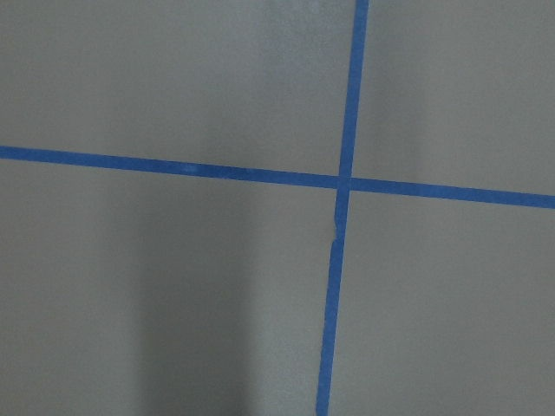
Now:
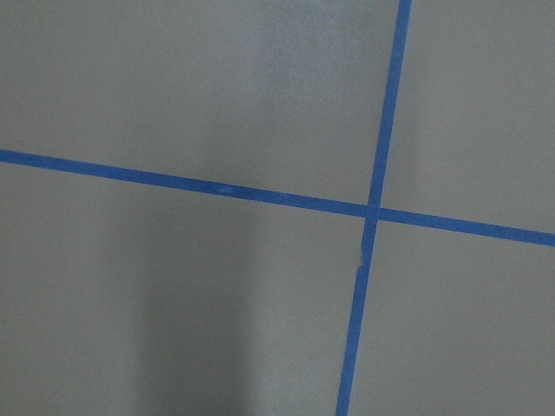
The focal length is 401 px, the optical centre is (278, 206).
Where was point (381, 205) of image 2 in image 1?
[352, 175]
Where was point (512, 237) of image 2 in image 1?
[492, 199]
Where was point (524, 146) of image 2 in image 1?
[500, 103]
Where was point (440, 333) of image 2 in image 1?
[421, 303]
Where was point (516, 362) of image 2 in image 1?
[502, 329]
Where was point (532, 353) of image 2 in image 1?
[519, 318]
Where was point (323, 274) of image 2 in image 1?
[296, 250]
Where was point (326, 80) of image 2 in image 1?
[287, 46]
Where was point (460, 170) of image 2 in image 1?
[434, 132]
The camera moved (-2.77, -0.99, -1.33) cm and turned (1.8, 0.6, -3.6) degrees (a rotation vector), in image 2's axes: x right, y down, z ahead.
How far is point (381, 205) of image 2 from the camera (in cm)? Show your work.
Match in image 1: (352, 175)
Lens distortion: small
Without the rotation = (352, 175) rotated by (-1.8, -0.6, 3.6) degrees = (349, 192)
Shift in x = 349 - 381 = -32 px
Pixels from centre = 349 - 278 = 71 px
Depth = (focal length * move right - pixels from centre * move ahead) / shift = (401 * (-2.77) - 71 * (-1.33)) / (-32) = (-1110.77 - (-94.43)) / (-32) = -1016.34 / (-32) = 31.8 cm
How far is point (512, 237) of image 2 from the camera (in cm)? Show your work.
Match in image 1: (492, 199)
Lens distortion: small
Without the rotation = (492, 199) rotated by (-1.8, -0.6, 3.6) degrees = (486, 225)
Shift in x = 486 - 512 = -26 px
Pixels from centre = 486 - 278 = 208 px
Depth = (focal length * move right - pixels from centre * move ahead) / shift = (401 * (-2.77) - 208 * (-1.33)) / (-26) = (-1110.77 - (-276.64)) / (-26) = -834.13 / (-26) = 32.1 cm
